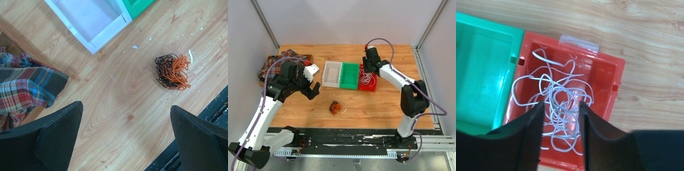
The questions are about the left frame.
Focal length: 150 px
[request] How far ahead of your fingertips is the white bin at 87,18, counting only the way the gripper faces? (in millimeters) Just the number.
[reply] 294
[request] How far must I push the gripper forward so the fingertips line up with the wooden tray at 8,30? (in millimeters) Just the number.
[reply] 244
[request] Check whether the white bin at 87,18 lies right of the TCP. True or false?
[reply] false
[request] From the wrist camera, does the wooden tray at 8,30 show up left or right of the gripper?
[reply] left
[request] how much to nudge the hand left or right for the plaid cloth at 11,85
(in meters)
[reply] left: 0.194
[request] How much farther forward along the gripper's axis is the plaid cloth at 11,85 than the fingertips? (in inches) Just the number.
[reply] 3.2
